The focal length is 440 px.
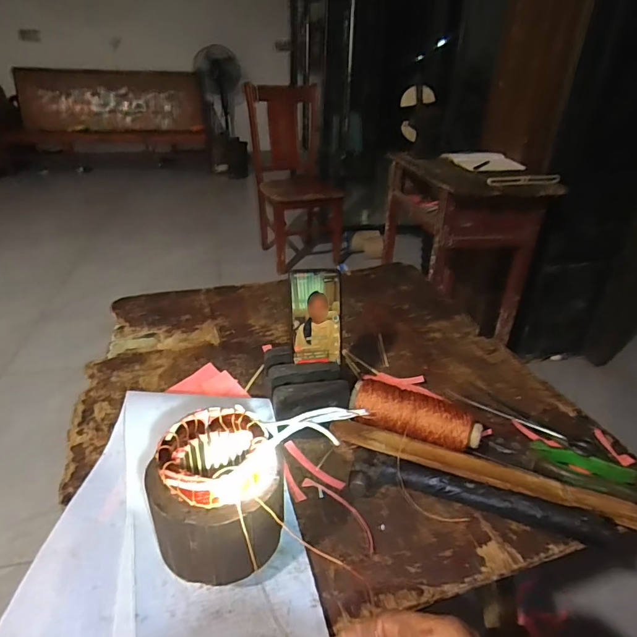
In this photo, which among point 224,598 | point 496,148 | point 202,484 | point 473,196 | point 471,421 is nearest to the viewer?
point 202,484

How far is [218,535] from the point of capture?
37.3 cm

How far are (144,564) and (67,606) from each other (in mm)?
71

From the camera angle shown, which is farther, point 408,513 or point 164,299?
point 164,299

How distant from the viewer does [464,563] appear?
474 mm

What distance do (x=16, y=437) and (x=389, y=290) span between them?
1225 millimetres

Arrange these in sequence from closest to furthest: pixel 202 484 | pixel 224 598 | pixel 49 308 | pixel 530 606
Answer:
pixel 202 484 < pixel 224 598 < pixel 530 606 < pixel 49 308

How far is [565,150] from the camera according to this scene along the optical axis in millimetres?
1494

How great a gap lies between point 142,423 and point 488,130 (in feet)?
5.32

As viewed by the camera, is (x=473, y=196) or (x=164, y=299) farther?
(x=473, y=196)

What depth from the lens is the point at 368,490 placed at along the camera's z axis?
1.780ft

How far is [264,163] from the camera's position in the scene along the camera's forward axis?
2.54m

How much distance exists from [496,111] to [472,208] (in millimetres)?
529

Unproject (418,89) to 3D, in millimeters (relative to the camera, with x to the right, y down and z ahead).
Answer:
(382, -876, 1699)

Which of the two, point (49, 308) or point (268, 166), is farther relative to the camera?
point (268, 166)

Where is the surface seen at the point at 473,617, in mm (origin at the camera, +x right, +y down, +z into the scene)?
(241, 465, 691)

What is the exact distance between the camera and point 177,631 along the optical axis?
0.40 m

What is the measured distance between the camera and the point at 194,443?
0.44 m

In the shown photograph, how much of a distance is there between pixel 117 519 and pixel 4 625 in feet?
0.40

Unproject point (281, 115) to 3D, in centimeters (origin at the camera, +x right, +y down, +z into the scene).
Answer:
(-21.1, -114.1, 250.5)

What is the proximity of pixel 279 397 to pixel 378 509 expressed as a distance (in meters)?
0.18

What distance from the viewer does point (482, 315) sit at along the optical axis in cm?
182.5

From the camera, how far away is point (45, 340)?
1.79m
